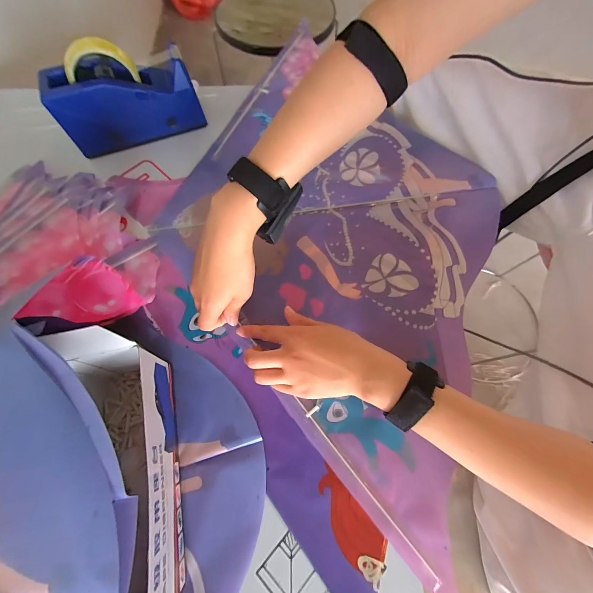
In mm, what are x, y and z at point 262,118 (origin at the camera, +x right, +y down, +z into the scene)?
(-59, -311, 487)

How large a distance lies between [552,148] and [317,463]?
0.52 meters

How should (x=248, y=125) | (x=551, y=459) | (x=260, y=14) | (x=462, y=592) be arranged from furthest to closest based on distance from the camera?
(x=260, y=14)
(x=248, y=125)
(x=462, y=592)
(x=551, y=459)

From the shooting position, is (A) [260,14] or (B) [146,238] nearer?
(B) [146,238]

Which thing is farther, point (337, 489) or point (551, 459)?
point (337, 489)

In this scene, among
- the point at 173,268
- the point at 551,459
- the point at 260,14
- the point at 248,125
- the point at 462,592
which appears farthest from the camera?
the point at 260,14

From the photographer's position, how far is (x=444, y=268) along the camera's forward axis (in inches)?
15.02

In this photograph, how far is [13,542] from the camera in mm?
161

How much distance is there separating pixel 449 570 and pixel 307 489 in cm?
14.8

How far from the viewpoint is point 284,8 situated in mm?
696

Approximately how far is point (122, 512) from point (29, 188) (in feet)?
1.57

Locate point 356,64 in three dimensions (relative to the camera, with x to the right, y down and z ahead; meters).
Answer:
(0.049, -0.188, 0.226)

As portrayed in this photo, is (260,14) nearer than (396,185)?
No

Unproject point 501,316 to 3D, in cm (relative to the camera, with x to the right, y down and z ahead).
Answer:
(61.7, 6.0, 83.7)

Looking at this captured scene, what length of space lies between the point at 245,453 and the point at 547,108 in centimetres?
61.4

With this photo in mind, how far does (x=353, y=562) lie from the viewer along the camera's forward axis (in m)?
0.28

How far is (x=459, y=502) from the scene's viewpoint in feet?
0.98

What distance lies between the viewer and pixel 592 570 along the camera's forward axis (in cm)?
21.3

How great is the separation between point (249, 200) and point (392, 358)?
0.20 m

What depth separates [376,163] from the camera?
1.463ft

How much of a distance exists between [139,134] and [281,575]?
61.6 centimetres

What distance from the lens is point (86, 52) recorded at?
36.7 cm

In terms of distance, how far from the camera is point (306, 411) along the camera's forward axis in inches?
12.65
